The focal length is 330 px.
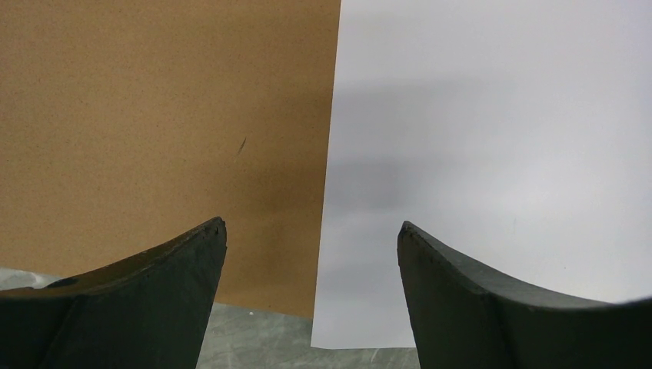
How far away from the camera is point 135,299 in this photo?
7.8 cm

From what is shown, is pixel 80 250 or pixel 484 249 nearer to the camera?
pixel 80 250

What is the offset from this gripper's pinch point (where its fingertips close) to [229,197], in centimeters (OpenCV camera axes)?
(-5.1, -1.1, 4.9)

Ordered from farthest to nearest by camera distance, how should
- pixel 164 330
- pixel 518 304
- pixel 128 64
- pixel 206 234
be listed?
pixel 128 64 → pixel 206 234 → pixel 164 330 → pixel 518 304

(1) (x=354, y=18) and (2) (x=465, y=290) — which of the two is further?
(1) (x=354, y=18)

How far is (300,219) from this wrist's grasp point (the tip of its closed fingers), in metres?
0.06

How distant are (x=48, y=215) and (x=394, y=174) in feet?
0.67

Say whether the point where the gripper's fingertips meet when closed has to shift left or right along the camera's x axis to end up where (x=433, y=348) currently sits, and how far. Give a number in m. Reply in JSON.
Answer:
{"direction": "right", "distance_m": 0.039}

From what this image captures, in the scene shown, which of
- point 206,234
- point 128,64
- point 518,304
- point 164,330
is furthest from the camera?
point 128,64

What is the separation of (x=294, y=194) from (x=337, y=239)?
42 millimetres

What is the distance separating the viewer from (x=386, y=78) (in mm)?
200

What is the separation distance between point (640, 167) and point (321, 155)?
250 mm

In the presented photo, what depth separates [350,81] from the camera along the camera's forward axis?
0.646 ft

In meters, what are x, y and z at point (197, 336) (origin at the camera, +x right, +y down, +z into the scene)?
(-0.045, 0.053, 0.117)

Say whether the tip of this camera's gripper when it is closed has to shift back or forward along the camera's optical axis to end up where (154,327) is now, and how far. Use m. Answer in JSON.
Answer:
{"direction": "back", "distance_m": 0.062}

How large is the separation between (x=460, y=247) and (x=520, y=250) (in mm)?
52

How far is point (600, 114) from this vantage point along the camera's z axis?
23.7 centimetres

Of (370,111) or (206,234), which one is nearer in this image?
(206,234)

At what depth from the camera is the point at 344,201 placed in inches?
8.36

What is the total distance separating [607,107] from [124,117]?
0.32 m

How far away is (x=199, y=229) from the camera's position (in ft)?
0.41

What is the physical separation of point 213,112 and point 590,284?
0.32 meters

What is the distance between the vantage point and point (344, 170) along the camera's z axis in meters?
0.21

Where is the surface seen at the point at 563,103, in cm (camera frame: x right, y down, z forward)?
(16.7, -5.8, 23.0)

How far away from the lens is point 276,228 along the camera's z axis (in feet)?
0.68

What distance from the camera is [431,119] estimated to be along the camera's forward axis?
21.1cm

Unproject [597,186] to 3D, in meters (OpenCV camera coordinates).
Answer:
(0.208, 0.000, 0.250)
